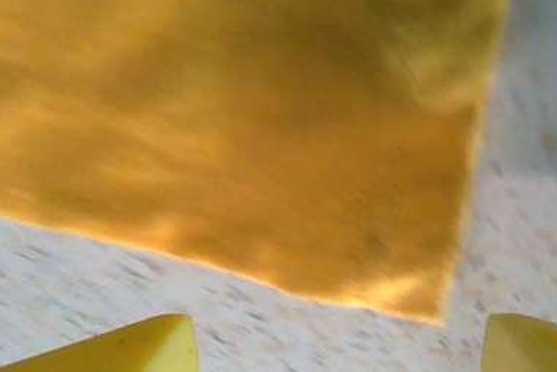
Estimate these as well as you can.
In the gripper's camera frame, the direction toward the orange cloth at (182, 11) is up.
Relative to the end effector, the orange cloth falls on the left.
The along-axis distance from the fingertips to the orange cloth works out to 36 mm.
